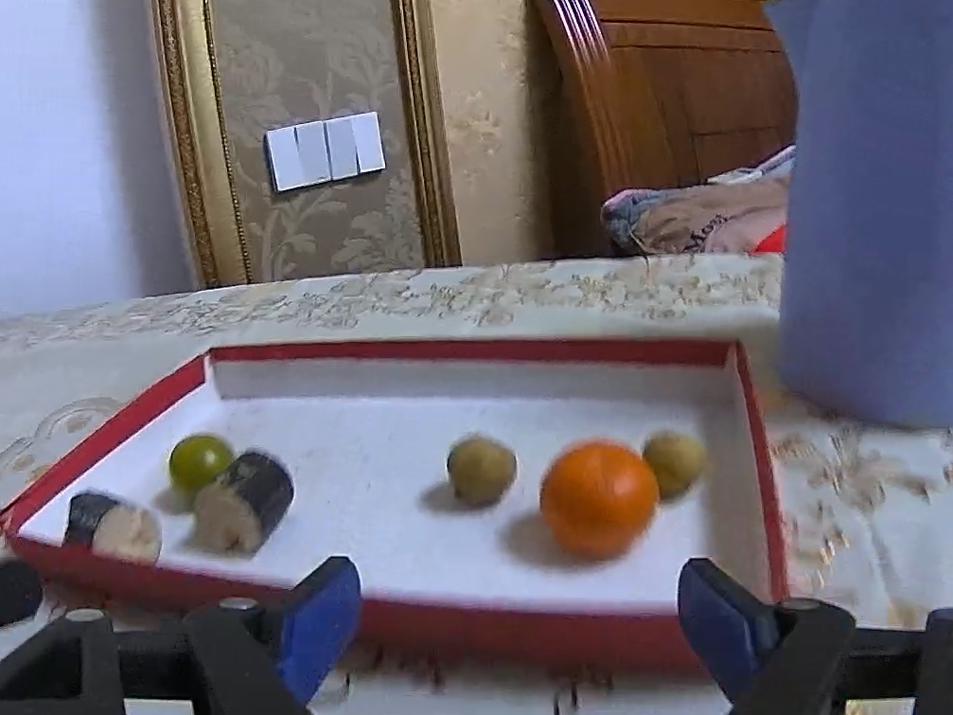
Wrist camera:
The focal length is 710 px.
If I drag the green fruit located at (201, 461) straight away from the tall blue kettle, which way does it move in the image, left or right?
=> left
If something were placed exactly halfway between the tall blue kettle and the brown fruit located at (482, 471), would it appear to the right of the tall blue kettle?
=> no
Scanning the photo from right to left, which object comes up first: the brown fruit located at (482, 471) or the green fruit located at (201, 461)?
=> the brown fruit
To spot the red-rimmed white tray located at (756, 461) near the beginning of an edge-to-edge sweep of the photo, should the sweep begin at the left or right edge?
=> right
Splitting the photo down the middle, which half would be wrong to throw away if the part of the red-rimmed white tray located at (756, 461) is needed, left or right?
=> right
